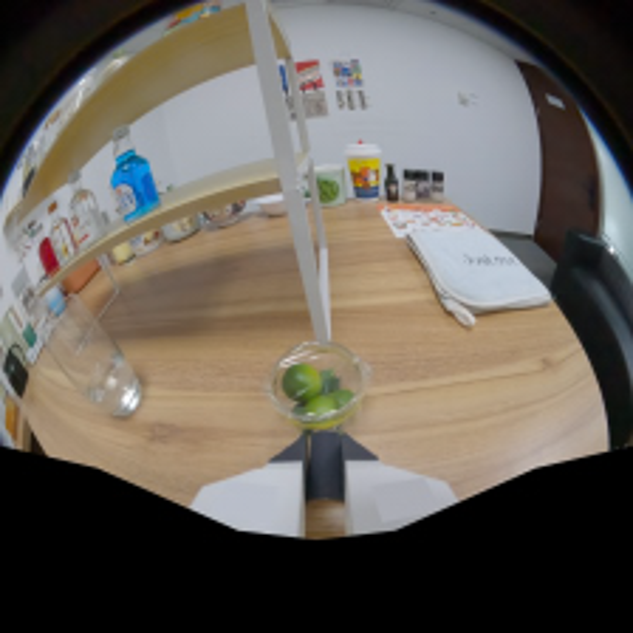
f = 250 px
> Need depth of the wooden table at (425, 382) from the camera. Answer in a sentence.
Looking through the camera, the wooden table at (425, 382) is about 19.1 cm away.
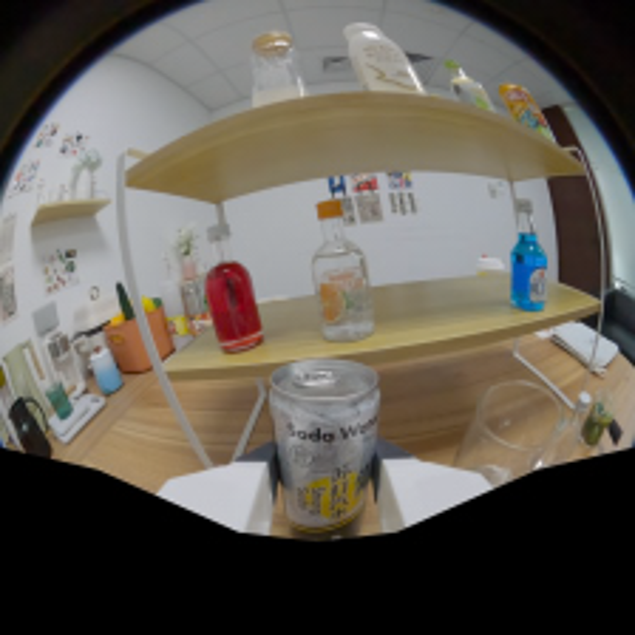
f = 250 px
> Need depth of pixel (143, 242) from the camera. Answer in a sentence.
Looking through the camera, pixel (143, 242) is about 97.4 cm away.
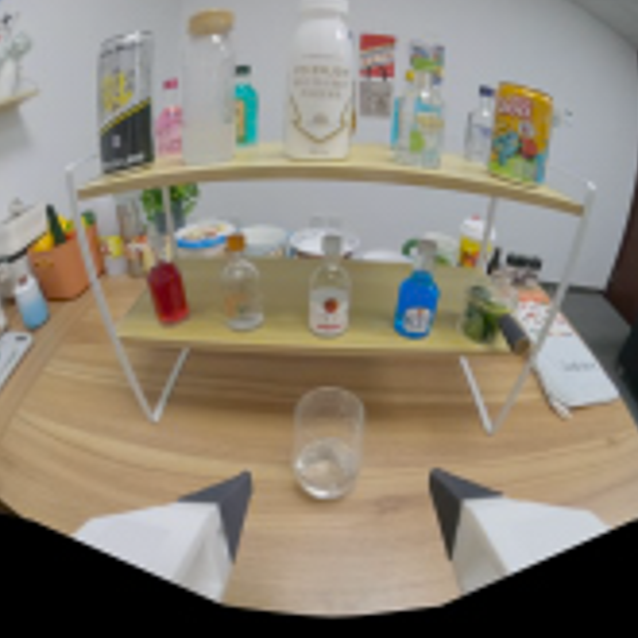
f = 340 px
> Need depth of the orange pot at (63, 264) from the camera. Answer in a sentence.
Looking through the camera, the orange pot at (63, 264) is about 61.6 cm away.
